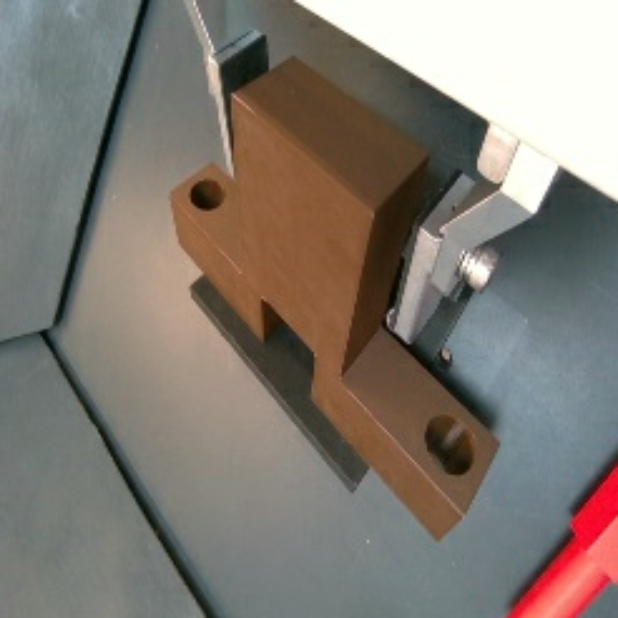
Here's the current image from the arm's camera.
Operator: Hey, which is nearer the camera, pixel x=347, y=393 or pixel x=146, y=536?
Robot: pixel x=347, y=393
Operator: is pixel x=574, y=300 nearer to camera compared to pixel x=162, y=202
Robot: yes
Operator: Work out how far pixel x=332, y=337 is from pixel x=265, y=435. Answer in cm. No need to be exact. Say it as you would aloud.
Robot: eleven centimetres
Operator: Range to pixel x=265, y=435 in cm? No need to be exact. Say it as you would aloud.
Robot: twenty-four centimetres
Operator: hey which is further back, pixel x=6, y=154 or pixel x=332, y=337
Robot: pixel x=6, y=154
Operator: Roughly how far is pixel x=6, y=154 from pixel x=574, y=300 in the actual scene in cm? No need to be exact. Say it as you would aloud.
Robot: thirty-seven centimetres
